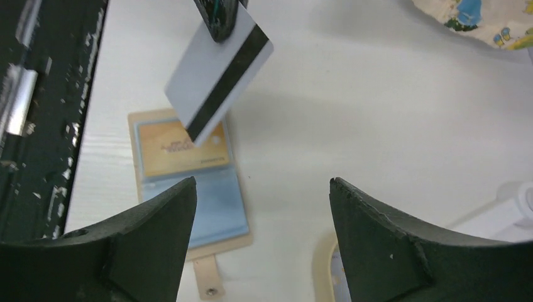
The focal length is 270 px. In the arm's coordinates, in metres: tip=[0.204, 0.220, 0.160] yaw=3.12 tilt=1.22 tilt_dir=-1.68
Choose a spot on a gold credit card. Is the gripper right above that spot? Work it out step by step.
Gold credit card: pixel (171, 155)
Going straight down, the gripper lands at: (228, 210)
Error right in the picture ≈ -0.061 m
Error up in the picture ≈ 0.053 m
Picture right, in the arm's axes = (cos(yaw), sin(yaw)) = (cos(3.12), sin(3.12)) = (-1.000, 0.022)
Picture up, in the arm's axes = (-sin(yaw), cos(yaw)) = (-0.022, -1.000)
Move = error right × picture right + error up × picture up = -0.061 × (-1.000, 0.022) + 0.053 × (-0.022, -1.000) = (0.060, -0.054) m
Goal = tip + move = (0.204, 0.220) + (0.060, -0.054) = (0.264, 0.166) m
Distance to move = √(0.060² + (-0.054)²) = 0.081 m
Lined up (within 0.02 m)? 0.081 ≥ 0.02, so no
